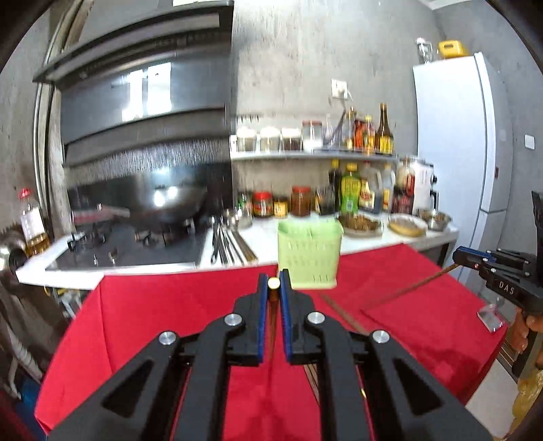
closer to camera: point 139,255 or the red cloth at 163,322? The red cloth at 163,322.
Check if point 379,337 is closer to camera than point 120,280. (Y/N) Y.
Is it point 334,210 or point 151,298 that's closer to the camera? Point 151,298 sits closer.
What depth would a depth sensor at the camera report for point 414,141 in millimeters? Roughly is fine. I'd estimate 978 mm.
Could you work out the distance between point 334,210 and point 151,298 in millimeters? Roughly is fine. Best guess: 848 mm.
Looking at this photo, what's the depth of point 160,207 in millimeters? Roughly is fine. 785 mm from the camera.
